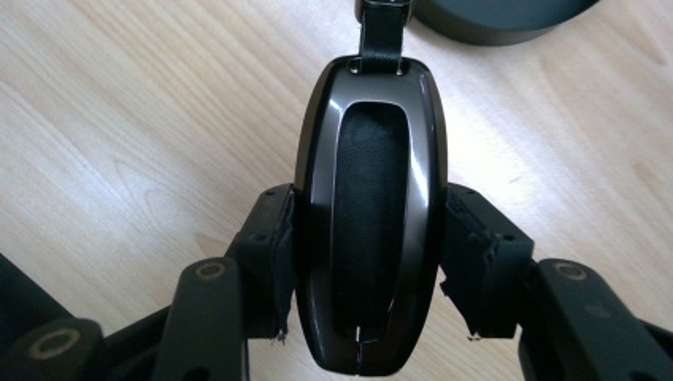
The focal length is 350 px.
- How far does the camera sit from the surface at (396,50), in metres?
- 0.086 m
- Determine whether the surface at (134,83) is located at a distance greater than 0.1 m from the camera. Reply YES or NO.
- YES
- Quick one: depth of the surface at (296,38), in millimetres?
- 214 mm
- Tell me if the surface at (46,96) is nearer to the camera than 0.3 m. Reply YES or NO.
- YES
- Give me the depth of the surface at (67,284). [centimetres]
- 23.2 cm
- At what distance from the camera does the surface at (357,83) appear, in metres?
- 0.086 m
